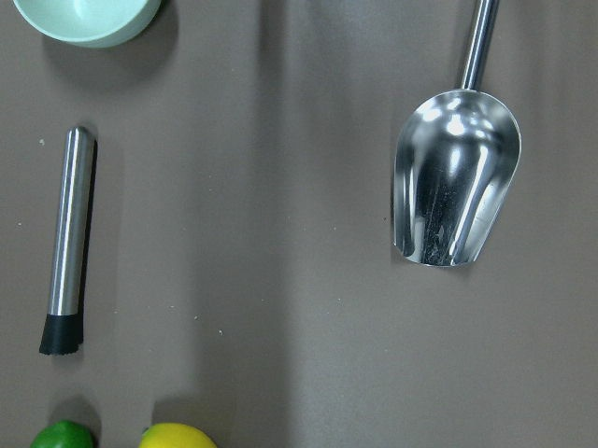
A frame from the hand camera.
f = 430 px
Input: Distance, the point at (297, 240) to the point at (255, 302)?
(a) 2.7 inches
(b) 7.5 inches
(c) 1.6 inches
(d) 4.5 inches
Output: (a)
Input: Estimate depth: the point at (275, 326).
(a) 31.9 inches
(b) 15.4 inches
Output: (b)
Input: Estimate the camera's range to the point at (297, 240).
(a) 7.0 inches
(b) 15.4 inches
Output: (b)
Input: How far apart are the point at (562, 101) and the point at (275, 326) in real space, point to point?
(a) 25.3 inches
(b) 50.6 inches
(c) 101.3 inches
(d) 12.6 inches
Output: (d)
Input: depth from camera for the point at (41, 188)
(a) 40.3 inches
(b) 16.3 inches
(c) 10.3 inches
(d) 25.6 inches
Output: (b)
Input: Give the depth of the point at (311, 247) relative to the camera.
(a) 15.4 inches
(b) 7.5 inches
(c) 31.5 inches
Output: (a)
Input: I want to know how far the point at (255, 302) is from the camera.
(a) 31.1 inches
(b) 15.5 inches
Output: (b)
